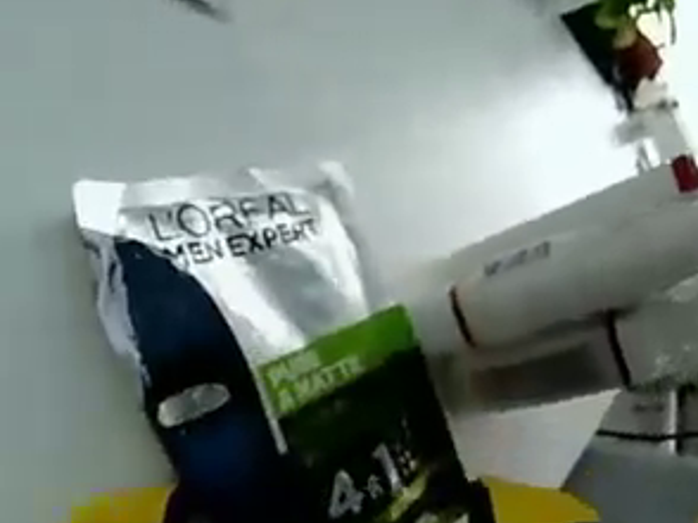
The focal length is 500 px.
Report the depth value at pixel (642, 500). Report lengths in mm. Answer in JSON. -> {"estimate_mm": 263}
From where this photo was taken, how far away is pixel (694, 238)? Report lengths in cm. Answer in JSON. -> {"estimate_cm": 11.8}
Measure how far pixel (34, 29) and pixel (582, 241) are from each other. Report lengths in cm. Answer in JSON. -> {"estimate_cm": 19.1}
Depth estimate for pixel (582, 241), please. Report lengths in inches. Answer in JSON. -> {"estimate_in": 5.9}
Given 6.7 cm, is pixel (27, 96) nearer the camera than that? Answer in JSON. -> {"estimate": false}
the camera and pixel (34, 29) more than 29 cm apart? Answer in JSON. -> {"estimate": false}
